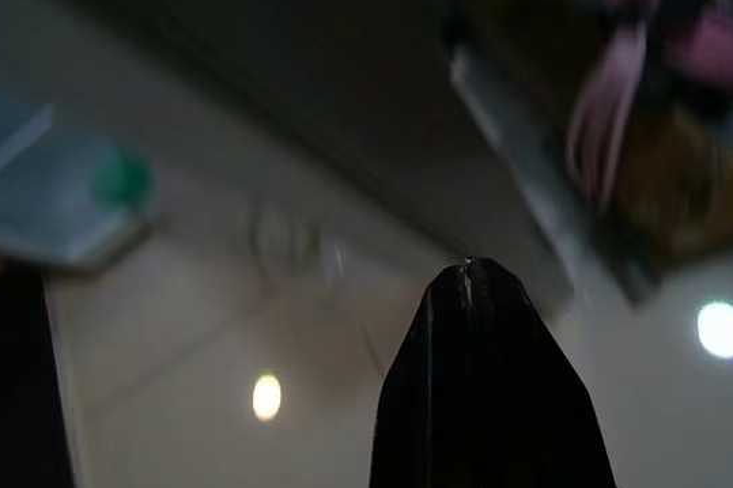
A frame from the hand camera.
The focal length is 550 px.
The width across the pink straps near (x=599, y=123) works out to 2 inches.
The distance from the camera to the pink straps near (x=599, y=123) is 18 inches.
